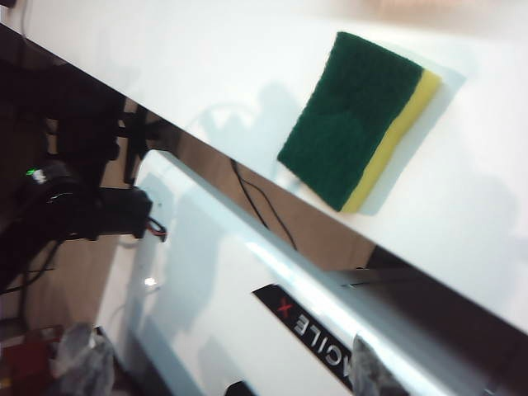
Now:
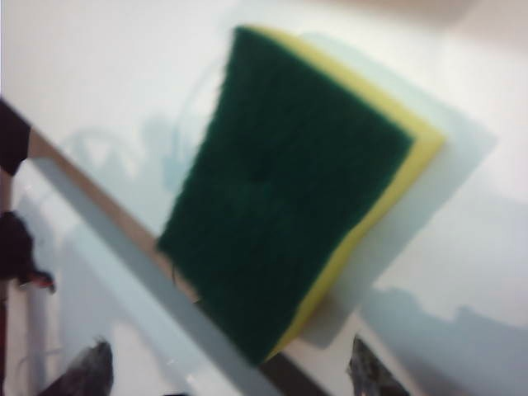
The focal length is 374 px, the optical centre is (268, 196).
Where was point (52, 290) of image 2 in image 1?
[163, 239]
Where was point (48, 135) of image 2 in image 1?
[182, 123]
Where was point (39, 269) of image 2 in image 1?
[153, 224]
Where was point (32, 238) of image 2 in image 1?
[151, 202]
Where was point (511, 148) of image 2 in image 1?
[472, 81]
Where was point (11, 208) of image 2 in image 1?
[135, 183]
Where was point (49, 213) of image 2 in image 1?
[171, 179]
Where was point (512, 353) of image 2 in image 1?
[477, 185]
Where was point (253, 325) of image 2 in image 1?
[335, 188]
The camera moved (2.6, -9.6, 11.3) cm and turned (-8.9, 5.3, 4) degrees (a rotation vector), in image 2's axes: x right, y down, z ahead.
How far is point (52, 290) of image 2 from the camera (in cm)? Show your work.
Same point in image 1: (163, 239)
Lens distortion: small
Corrected for the turn = (163, 239) rotated by (8.9, -5.3, -4) degrees = (127, 190)
Disparity in y = 190 − 290 = -100 px
Pixels from centre = 190 − 196 = -6 px
Depth = (focal length × move down − pixels from centre × move ahead) / disparity = (374 × (-9.6) − (-6) × 11.3) / (-100) = (-3590.4 − (-67.8)) / (-100) = -3522.6 / (-100) = 35.2 cm
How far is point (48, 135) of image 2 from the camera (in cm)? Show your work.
Same point in image 1: (182, 123)
Lens distortion: small
Corrected for the turn = (182, 123) rotated by (8.9, -5.3, -4) degrees = (133, 65)
Disparity in x = 133 − 48 = 85 px
Pixels from centre = 133 − 268 = -135 px
Depth = (focal length × move right − pixels from centre × move ahead) / disparity = (374 × 2.6 − (-135) × 11.3) / 85 = (972.4 − (-1525.5)) / 85 = 2497.9 / 85 = 29.4 cm
